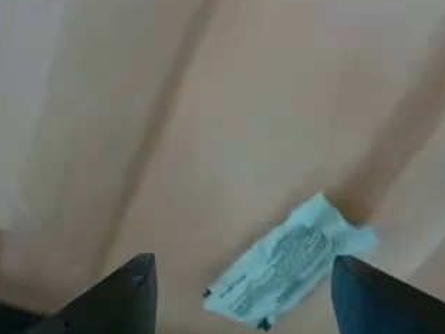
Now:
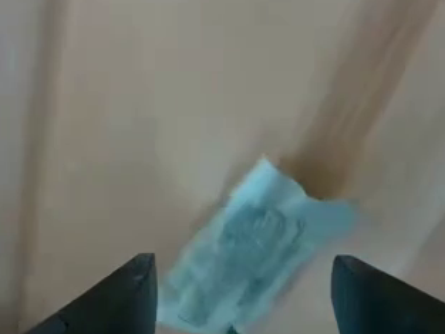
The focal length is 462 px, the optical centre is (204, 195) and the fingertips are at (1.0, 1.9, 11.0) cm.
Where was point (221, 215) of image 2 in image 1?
[277, 231]
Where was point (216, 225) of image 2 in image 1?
[273, 238]
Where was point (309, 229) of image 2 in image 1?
[340, 246]
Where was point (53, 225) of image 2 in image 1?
[135, 230]
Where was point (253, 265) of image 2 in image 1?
[295, 271]
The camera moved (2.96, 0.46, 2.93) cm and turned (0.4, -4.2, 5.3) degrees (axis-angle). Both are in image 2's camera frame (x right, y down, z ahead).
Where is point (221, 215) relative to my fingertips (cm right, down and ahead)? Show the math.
Same point in image 1: (277, 231)
Lens distortion: small
Without the rotation = (277, 231) rotated by (-0.4, 4.2, -5.3) degrees = (315, 226)
Disparity in x = 315 - 221 = 94 px
Pixels from centre = 315 - 204 = 111 px
Depth = (focal length × move right - pixels from centre × move ahead) / disparity = (462 × 2.96 - 111 × 2.93) / 94 = (1367.52 - 325.23) / 94 = 1042.29 / 94 = 11.1 cm
Right of the camera = (x - centre x) × depth / focal length = (221 - 204) × 11.1 / 462 = 0.4 cm
Down from the camera = (y - centre y) × depth / focal length = (215 - 195) × 11.1 / 462 = 0.5 cm
Offset = (right, down, depth) - fingertips = (0.4, 0.5, 11.1) - (1.0, 1.9, 11.0) = (-0.6, -1.4, 0.1) cm
Would closing now pinch that exact spot? maybe
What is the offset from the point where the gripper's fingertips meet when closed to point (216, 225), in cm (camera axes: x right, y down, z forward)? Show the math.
Same point in image 1: (273, 238)
Lens distortion: small
Without the rotation = (273, 238) rotated by (-0.4, 4.2, -5.3) degrees = (312, 234)
Disparity in x = 312 - 216 = 96 px
Pixels from centre = 312 - 204 = 108 px
Depth = (focal length × move right - pixels from centre × move ahead) / disparity = (462 × 2.96 - 108 × 2.93) / 96 = (1367.52 - 316.44) / 96 = 1051.08 / 96 = 10.9 cm
Right of the camera = (x - centre x) × depth / focal length = (216 - 204) × 10.9 / 462 = 0.3 cm
Down from the camera = (y - centre y) × depth / focal length = (225 - 195) × 10.9 / 462 = 0.7 cm
Offset = (right, down, depth) - fingertips = (0.3, 0.7, 10.9) - (1.0, 1.9, 11.0) = (-0.7, -1.2, -0.1) cm
Would closing now pinch that exact spot? maybe
